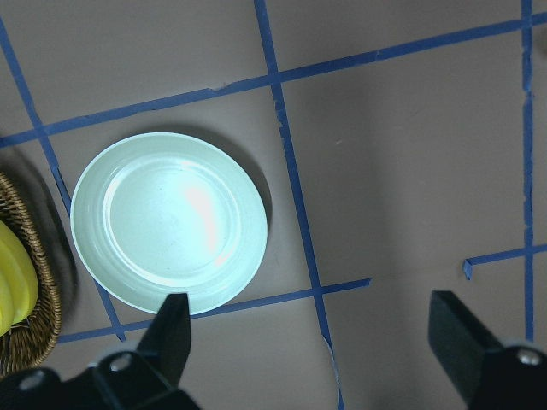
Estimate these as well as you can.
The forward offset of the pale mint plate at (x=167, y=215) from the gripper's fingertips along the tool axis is 0.255 m.
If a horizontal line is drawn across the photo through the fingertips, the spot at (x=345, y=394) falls below it.
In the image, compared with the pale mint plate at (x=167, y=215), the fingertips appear lower.
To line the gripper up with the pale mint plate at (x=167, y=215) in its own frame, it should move 0.134 m to the left and 0.027 m down.
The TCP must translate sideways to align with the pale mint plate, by 0.134 m to the left.
